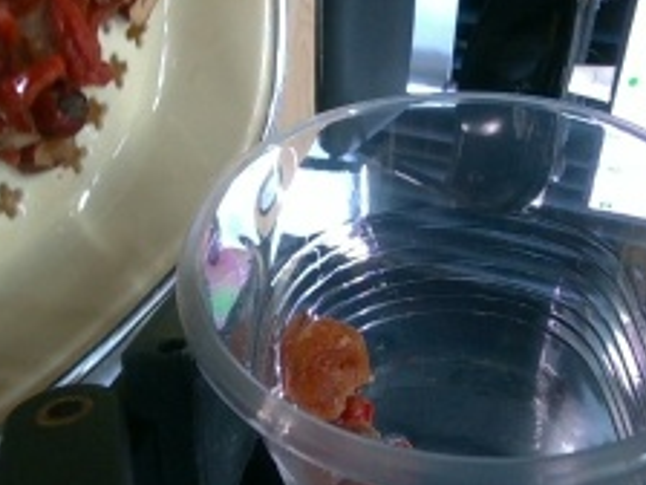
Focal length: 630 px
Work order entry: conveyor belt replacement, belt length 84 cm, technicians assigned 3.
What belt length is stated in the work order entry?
84 cm
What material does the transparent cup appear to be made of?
The transparent cup appears to be made of plastic.
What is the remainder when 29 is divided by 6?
The remainder is 5.
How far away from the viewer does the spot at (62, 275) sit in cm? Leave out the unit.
13.3
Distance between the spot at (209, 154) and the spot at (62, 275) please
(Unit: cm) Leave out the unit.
4.5
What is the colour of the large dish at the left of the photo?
The large dish is cream or pale yellow.
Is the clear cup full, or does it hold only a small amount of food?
The clear cup holds only a small amount of food.
